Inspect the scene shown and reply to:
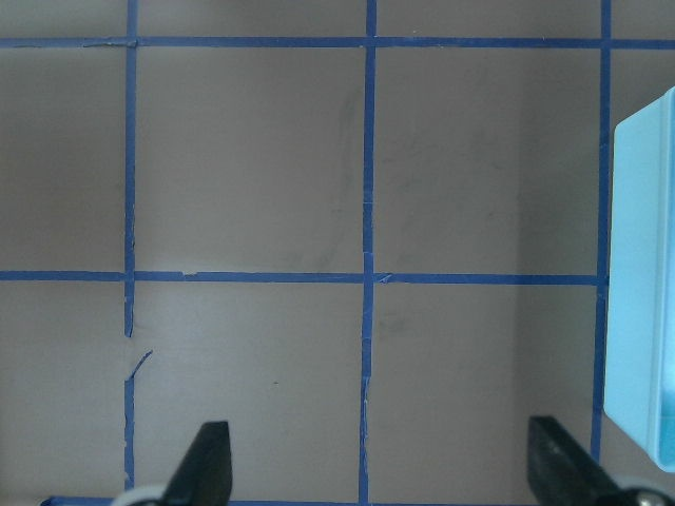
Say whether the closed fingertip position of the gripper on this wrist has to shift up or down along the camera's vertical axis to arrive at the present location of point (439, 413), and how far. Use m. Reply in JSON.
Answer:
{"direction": "down", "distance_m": 0.110}

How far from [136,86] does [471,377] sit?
0.455 m

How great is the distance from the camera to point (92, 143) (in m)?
0.497

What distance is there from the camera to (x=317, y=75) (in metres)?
0.494

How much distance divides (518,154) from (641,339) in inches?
8.16

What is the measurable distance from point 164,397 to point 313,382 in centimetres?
15.7

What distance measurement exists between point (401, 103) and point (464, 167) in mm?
91

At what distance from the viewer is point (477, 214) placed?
0.498m

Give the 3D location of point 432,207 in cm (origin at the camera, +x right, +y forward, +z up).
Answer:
(9.1, 49.8, 4.4)

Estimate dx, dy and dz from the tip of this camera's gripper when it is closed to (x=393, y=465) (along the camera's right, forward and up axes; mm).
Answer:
(41, 347, -165)

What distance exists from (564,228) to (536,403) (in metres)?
0.183

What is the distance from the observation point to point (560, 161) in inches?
19.49

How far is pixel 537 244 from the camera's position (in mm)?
498

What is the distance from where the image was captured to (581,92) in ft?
1.615

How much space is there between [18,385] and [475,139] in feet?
1.761

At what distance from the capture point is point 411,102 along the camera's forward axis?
1.623 ft

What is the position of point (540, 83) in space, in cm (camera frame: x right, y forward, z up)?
(19.9, 49.3, 16.8)

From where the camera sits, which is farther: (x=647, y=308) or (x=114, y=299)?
(x=114, y=299)

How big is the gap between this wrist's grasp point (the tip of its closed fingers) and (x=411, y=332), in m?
0.349

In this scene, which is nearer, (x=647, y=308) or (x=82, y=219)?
(x=647, y=308)

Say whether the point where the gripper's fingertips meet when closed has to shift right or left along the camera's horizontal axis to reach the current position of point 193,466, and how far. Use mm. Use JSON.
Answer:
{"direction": "left", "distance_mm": 47}

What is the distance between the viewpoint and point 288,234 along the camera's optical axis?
50.0cm

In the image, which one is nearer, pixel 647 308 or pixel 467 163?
pixel 647 308

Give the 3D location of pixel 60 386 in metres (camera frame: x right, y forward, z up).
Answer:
(-0.295, 0.506, -0.142)

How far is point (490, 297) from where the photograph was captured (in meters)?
0.500
